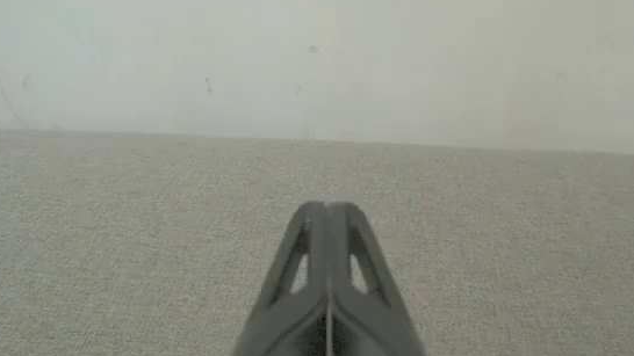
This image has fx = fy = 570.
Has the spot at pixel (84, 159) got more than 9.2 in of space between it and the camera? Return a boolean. true
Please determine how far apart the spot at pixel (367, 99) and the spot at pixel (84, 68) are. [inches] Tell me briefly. Close to 13.2 in.
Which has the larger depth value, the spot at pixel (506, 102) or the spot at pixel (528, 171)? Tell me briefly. Farther: the spot at pixel (506, 102)
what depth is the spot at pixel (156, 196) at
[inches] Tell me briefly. 16.1 in or so.
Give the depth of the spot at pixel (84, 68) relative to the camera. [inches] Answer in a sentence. That's 26.9 in.
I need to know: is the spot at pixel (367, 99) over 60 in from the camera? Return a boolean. false
